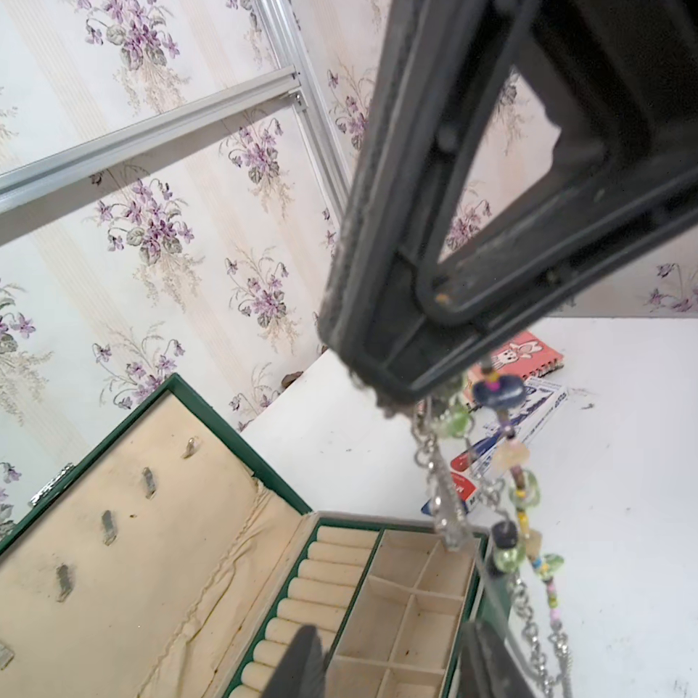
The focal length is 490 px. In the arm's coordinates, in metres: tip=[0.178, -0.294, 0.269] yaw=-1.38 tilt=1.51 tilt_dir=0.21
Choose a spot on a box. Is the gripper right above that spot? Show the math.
Box: pixel (92, 658)
Spot straight below the gripper: below the image
Offset right in the image ≈ -0.251 m
Offset up in the image ≈ 0.126 m
Image right, in the arm's axes = (cos(yaw), sin(yaw)) = (cos(-1.38), sin(-1.38)) = (0.190, -0.982)
Image up, in the arm's axes = (-sin(yaw), cos(yaw)) = (0.982, 0.190)
Move = offset right · image right + offset up · image up = -0.251 · (0.190, -0.982) + 0.126 · (0.982, 0.190) = (0.076, 0.270) m
New position = tip + move = (0.178, -0.294) + (0.076, 0.270) = (0.254, -0.024) m
Length of the move = √(0.076² + 0.270²) = 0.280 m
Lined up (within 0.02 m)? 0.280 ≥ 0.02, so no
